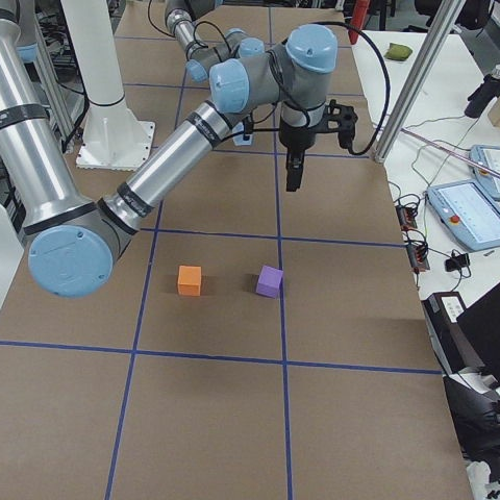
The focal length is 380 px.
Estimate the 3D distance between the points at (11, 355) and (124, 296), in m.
0.33
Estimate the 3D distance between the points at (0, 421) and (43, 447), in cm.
12.9
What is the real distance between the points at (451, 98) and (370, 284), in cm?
128.8
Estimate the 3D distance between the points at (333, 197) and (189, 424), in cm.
87.4
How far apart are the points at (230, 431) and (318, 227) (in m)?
0.68
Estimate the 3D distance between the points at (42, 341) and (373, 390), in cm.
87.0
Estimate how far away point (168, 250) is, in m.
1.21
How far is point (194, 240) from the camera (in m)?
1.23
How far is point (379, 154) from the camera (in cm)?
140.4
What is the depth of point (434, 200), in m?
1.42
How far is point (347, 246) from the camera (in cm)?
121.6
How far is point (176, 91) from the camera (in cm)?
169.5
